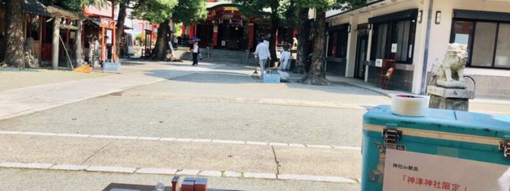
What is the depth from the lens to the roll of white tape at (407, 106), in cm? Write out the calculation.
Opposite edges: (390, 104), (427, 107)
Actual span across the view ≈ 24.3 cm
Span in the image = √((427 − 390)² + (107 − 104)²) = 37 px
Focal length ≈ 430 px
Depth = focal length × actual span / span in the image = 430 × 24.3 / 37 = 282.4 cm
